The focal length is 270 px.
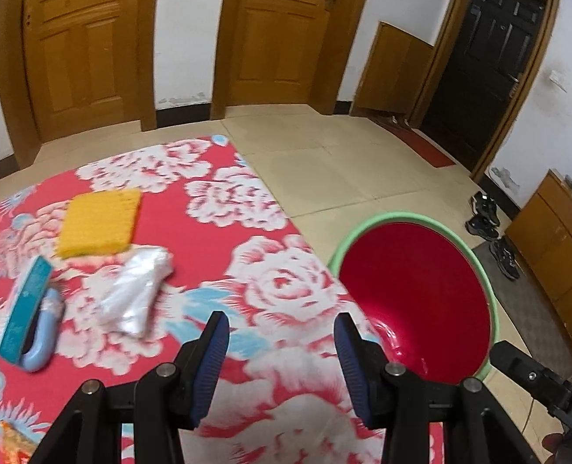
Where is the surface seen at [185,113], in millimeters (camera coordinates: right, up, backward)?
(-617, 746, -1478)

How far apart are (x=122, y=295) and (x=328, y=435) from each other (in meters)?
0.166

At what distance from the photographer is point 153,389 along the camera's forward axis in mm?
62

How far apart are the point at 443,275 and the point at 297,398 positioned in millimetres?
317

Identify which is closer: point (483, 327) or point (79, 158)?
point (483, 327)

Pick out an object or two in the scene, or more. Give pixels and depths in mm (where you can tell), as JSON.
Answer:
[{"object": "teal box", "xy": [26, 306]}, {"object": "yellow-orange sponge", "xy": [101, 223], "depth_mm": 206}]

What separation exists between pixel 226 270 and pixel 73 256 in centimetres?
15.0

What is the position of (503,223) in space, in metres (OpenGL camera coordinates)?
(1.601, 0.098, -1.507)

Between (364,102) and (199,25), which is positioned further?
(364,102)

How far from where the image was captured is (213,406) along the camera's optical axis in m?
0.141

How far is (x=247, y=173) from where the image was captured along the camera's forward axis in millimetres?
312

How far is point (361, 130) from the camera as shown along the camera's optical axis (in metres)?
1.920

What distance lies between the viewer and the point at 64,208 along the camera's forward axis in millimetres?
228

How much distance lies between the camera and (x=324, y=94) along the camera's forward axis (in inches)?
75.08

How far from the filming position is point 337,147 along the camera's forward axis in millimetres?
1609

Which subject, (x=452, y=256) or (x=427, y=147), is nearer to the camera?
(x=452, y=256)

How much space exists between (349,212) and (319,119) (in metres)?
1.047

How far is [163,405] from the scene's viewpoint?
0.057 metres
